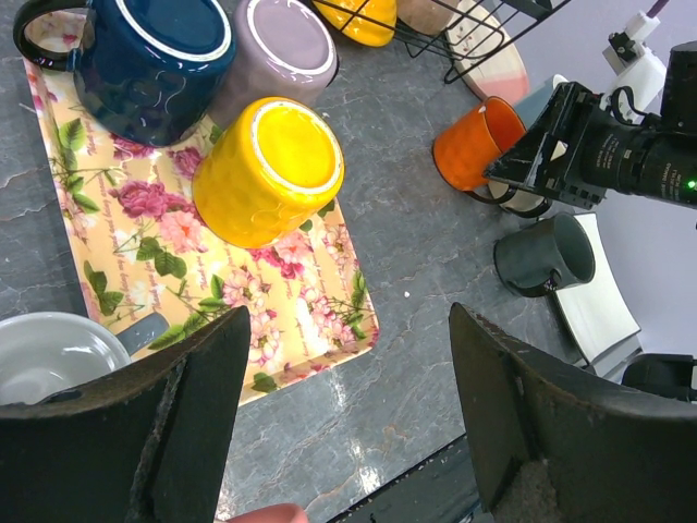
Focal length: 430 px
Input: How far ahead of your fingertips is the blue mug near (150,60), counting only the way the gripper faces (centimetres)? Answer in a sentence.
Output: Along where the gripper points, the separation between its tips and the blue mug near (150,60) is 16.6cm.
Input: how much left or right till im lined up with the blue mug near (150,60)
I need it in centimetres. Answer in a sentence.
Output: The lateral offset of the blue mug near (150,60) from the gripper fingertips is 11.6cm to the left.
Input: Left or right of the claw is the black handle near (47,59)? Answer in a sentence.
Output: Compared with the jaws, the black handle near (47,59) is off to the left.
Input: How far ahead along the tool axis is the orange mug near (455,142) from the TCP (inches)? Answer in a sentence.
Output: Projected onto the approach axis, the distance from the fingertips to the orange mug near (455,142) comes to 13.7in.
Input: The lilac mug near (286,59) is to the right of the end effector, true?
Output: No.
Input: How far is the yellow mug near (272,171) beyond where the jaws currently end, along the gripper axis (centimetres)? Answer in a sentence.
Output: The approach depth from the fingertips to the yellow mug near (272,171) is about 13.4cm.
